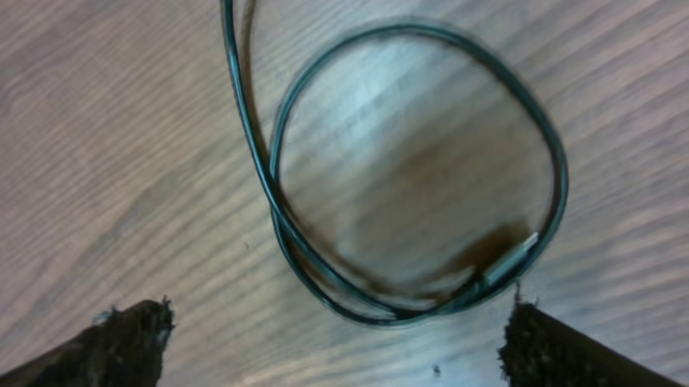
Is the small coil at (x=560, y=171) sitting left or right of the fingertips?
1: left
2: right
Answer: 2: right
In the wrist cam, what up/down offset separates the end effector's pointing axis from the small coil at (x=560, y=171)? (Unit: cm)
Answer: up: 2 cm
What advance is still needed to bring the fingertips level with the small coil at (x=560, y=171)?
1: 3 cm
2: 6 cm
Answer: 2: 6 cm
